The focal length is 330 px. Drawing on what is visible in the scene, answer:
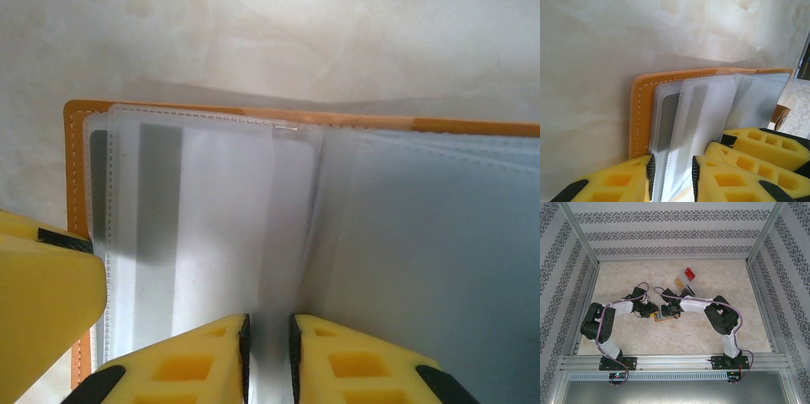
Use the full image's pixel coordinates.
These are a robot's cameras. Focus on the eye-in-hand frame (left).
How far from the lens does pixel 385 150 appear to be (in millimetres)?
73

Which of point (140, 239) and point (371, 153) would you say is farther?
point (140, 239)

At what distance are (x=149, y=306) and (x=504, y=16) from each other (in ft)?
0.376

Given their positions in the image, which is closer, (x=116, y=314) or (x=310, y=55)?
(x=310, y=55)

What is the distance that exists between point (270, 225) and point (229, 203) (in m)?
0.012

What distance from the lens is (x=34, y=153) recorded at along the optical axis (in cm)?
11.8

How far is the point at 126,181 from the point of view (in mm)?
97

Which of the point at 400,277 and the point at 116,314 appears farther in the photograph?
the point at 116,314

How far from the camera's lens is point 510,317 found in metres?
0.068

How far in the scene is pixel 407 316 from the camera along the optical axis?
75mm

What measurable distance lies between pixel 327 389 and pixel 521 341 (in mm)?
44

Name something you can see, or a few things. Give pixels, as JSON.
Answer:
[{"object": "dark grey band", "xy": [155, 195]}]

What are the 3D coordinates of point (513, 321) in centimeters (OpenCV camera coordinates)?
(5.0, 2.4, 6.8)

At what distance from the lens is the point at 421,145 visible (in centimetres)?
7.0

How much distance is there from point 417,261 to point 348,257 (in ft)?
0.049

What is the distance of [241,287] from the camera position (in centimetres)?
9.0

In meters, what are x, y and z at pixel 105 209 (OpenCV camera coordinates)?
(-0.050, 0.001, 0.100)

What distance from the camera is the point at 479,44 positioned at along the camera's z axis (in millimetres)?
71
